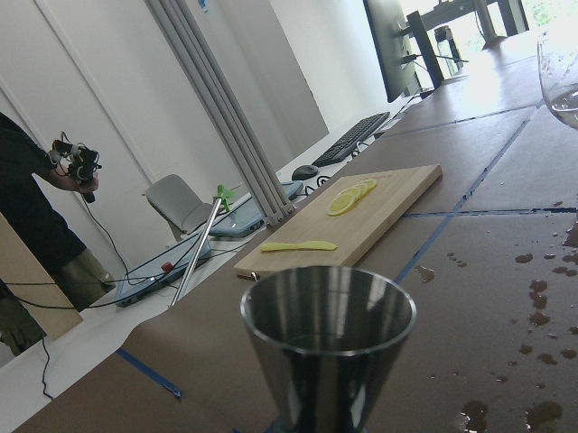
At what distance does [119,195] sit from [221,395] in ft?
7.657

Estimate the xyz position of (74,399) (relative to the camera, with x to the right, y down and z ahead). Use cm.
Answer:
(-31.5, 26.5, 61.3)

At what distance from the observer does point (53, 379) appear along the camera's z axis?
3.123 ft

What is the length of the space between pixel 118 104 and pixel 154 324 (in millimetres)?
2217

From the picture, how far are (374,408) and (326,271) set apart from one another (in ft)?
0.675

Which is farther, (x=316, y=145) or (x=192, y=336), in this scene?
(x=316, y=145)

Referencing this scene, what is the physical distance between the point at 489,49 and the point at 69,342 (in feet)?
5.330

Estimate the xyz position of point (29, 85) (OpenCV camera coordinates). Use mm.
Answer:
(-1420, -732, 2285)

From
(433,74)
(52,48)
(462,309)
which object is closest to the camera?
(462,309)

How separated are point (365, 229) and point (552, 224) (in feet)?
0.796

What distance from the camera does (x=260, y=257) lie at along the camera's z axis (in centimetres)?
71.7

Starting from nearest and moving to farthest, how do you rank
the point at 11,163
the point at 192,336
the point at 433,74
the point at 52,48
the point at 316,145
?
the point at 192,336 → the point at 11,163 → the point at 433,74 → the point at 316,145 → the point at 52,48

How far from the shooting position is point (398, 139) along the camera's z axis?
3.354 feet

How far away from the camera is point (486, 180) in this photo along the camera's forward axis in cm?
63.2

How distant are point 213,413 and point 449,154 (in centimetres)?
61.1

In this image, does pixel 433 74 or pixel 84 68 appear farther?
pixel 84 68

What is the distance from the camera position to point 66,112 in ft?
7.863

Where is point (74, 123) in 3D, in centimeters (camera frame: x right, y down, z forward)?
(-124.0, -55.4, 242.2)

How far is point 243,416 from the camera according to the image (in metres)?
0.427

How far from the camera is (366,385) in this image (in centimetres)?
18.1

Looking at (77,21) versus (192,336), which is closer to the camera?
(192,336)

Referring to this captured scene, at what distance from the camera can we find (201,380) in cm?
51.5

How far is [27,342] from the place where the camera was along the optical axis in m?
1.448
